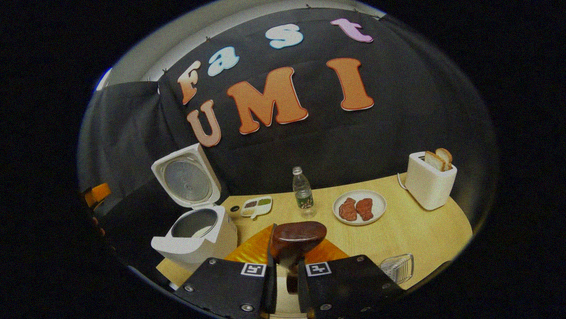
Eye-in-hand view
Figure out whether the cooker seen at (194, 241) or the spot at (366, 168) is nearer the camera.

The closer one is the cooker seen at (194, 241).

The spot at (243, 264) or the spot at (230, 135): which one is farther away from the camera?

That's the spot at (230, 135).

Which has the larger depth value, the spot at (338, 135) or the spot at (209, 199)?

That's the spot at (338, 135).

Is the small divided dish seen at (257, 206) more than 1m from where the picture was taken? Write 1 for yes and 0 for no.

0

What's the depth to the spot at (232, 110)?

Close to 0.671m.

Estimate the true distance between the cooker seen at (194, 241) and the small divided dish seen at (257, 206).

Around 0.452m.

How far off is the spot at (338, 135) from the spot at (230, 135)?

I get 0.565m.

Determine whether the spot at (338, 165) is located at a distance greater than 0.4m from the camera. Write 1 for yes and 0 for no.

1

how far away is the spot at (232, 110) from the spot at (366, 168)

That's roughly 0.774m.

